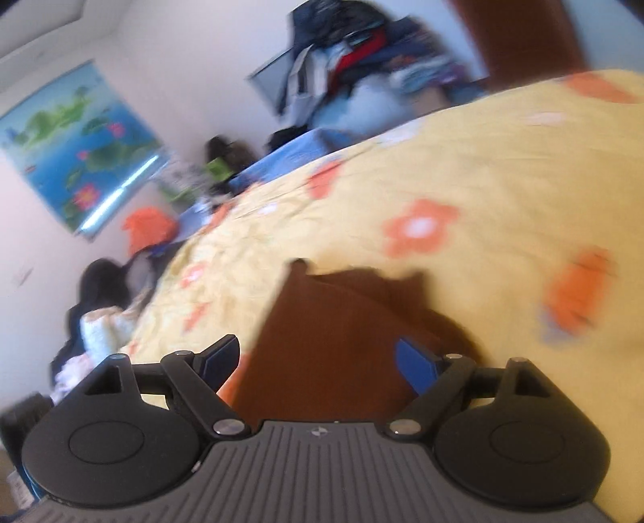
Q1. If I'm looking through this camera, how far away is the surface at [71, 345]?
A1. Depth: 943 mm.

Q2. How far off is the surface at [559, 161] from the surface at [517, 71]?
A2. ~2061 mm

Q3. Which is at a greater distance from the camera, the surface at [559, 161] or the surface at [517, 71]?
A3. The farther one is the surface at [517, 71].

Q4. how far is the surface at [301, 248] from the surface at [229, 54] in real life
A4. About 2549 mm.

